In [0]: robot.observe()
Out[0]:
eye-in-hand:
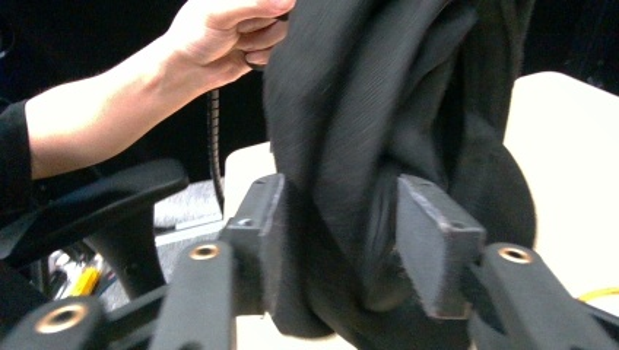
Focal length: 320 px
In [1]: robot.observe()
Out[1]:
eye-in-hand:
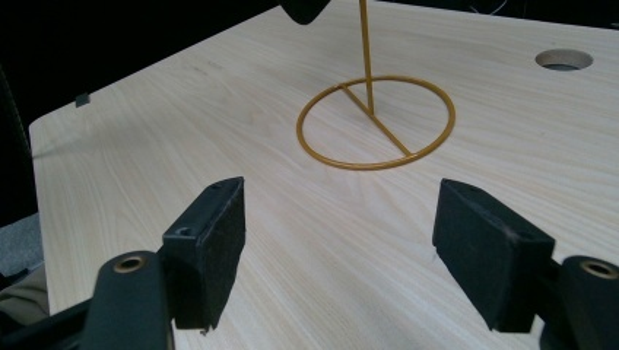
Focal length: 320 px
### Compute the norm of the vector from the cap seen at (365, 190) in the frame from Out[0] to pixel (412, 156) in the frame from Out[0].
23mm

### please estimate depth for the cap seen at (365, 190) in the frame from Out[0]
126mm

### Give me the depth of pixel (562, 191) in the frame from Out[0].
348mm

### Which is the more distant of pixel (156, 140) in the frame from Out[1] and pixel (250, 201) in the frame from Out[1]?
Pixel (156, 140) in the frame from Out[1]

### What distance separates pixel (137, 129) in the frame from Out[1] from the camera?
421mm

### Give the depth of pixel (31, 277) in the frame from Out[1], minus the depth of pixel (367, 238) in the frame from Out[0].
280mm

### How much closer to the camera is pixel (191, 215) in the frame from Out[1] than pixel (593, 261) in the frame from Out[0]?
207mm

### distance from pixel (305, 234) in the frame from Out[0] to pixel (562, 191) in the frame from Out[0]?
350mm

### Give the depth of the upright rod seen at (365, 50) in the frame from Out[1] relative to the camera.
293mm

